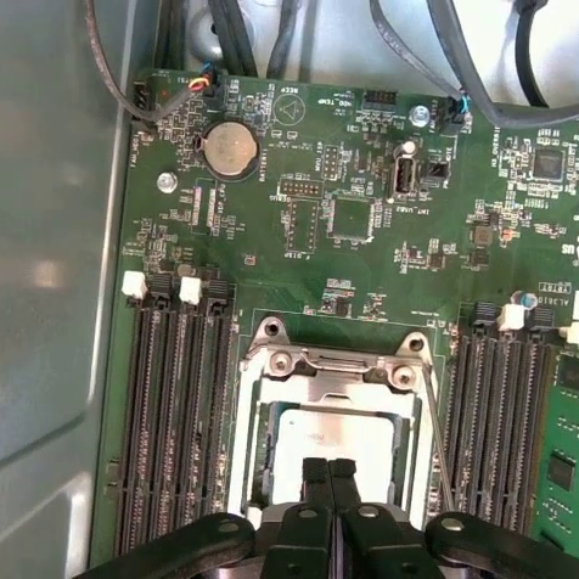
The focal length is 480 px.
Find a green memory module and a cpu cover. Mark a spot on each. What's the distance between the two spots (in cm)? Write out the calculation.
Green memory module: at (573, 444), depth ≈ 16.4 cm
Cpu cover: at (331, 380), depth ≈ 18.0 cm
Gap in the image plane ≈ 8.5 cm
Depth gap = 18.0 - 16.4 = 1.6 cm
Total distance = √(gap in the image plane² + depth gap²) = √(8.5² + 1.6²) = 8.6 cm
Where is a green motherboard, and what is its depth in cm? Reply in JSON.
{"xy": [342, 215], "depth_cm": 18.7}
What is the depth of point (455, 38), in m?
0.138
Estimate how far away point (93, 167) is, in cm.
16.6
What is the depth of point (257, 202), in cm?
18.7
